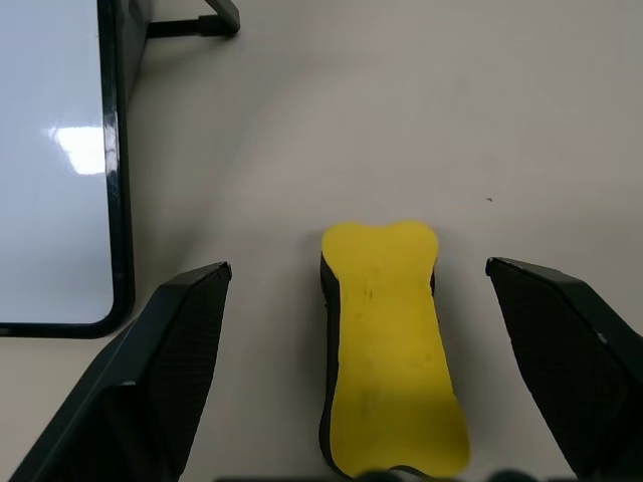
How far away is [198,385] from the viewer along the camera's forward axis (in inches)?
3.10

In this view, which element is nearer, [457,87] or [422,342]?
[422,342]

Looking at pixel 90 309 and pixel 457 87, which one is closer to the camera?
pixel 90 309

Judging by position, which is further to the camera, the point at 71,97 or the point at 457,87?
the point at 457,87

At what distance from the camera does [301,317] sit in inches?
4.99

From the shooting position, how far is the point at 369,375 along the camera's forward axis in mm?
101

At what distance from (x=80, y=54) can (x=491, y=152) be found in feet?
0.462

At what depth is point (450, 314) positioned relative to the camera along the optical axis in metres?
0.126

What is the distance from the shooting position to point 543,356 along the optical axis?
3.13 inches

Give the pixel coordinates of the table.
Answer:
(401, 101)

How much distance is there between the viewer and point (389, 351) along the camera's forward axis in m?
0.104

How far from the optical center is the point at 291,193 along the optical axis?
145mm

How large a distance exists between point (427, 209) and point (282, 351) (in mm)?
70

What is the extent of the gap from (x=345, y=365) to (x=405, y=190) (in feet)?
0.229

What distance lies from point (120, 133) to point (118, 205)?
21 mm

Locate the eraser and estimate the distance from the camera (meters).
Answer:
(391, 341), 0.105 meters

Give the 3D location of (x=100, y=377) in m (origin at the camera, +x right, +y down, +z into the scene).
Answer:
(-0.033, 0.021, 0.059)

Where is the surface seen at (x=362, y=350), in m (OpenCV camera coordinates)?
(0.012, 0.029, 0.104)

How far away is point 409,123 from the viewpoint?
6.09 inches
